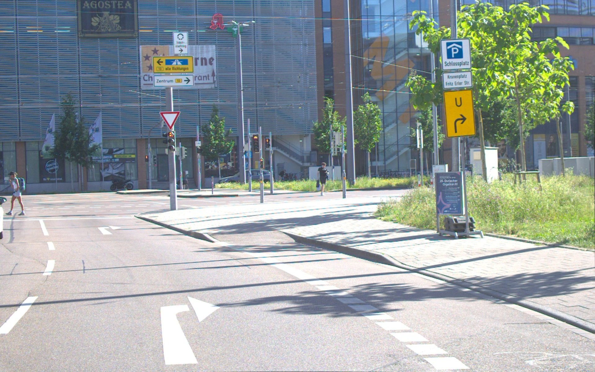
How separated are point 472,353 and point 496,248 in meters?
9.96

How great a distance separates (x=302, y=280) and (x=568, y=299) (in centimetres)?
432

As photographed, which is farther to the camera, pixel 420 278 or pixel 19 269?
pixel 19 269

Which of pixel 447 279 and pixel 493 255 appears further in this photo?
pixel 493 255

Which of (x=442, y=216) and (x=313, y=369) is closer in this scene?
(x=313, y=369)

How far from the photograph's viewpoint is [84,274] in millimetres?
16260

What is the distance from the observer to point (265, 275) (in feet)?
51.9

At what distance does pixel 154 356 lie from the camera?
8825 millimetres

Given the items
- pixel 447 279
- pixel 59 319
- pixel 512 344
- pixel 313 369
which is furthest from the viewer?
pixel 447 279

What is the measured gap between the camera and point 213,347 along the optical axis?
924 centimetres

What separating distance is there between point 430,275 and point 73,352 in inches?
298

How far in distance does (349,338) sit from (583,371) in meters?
2.35

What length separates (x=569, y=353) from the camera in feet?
28.7

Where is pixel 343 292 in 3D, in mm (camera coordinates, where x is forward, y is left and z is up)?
(13401, -607, -1376)

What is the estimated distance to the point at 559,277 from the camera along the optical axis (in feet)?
45.9

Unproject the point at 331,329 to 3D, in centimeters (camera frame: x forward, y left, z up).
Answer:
(1021, -35, -141)

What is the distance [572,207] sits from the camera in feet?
77.4

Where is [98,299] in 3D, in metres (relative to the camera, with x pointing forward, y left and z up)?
(12.88, 2.39, -1.42)

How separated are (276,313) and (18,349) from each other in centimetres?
313

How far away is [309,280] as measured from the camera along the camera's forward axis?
49.1 ft

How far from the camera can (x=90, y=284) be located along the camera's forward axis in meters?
14.7

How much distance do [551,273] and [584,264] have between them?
3.36 feet

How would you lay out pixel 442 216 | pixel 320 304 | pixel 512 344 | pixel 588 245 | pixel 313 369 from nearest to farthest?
pixel 313 369 → pixel 512 344 → pixel 320 304 → pixel 588 245 → pixel 442 216
